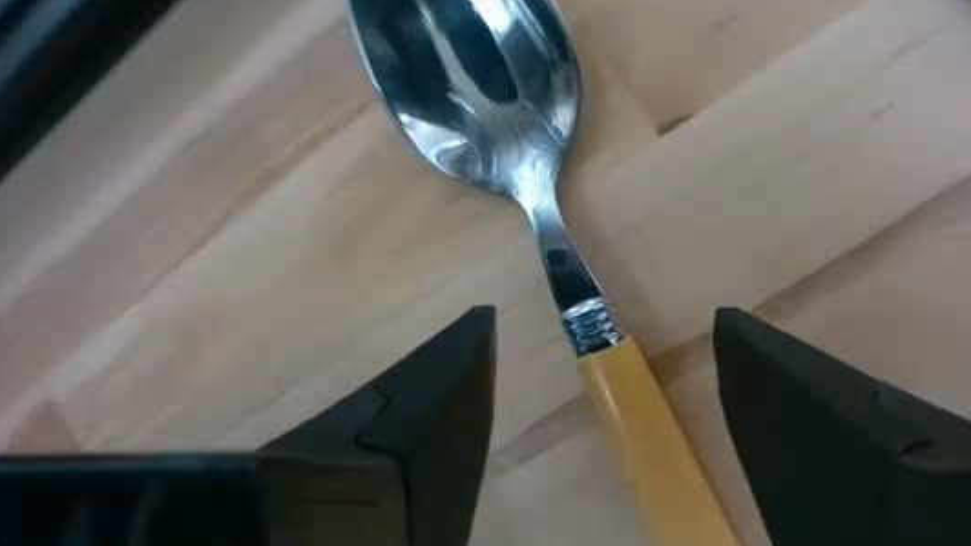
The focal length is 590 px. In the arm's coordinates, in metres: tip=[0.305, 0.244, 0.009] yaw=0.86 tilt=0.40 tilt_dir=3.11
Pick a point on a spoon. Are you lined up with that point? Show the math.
Spoon: pixel (468, 55)
Where the gripper would land: (615, 321)
Offset right in the picture: about -0.028 m
Offset up in the picture: about 0.052 m
Picture right, in the arm's axes = (cos(yaw), sin(yaw)) = (cos(0.86), sin(0.86)) = (0.652, 0.758)
Picture up, in the arm's axes = (-sin(yaw), cos(yaw)) = (-0.758, 0.652)
Move = offset right * picture right + offset up * picture up = -0.028 * (0.652, 0.758) + 0.052 * (-0.758, 0.652) = (-0.058, 0.013) m
New position = tip + move = (0.305, 0.244) + (-0.058, 0.013) = (0.247, 0.257) m
Distance to move = sqrt((-0.058)^2 + 0.013^2) = 0.059 m
Lined up (within 0.02 m)? 0.059 >= 0.02, so no
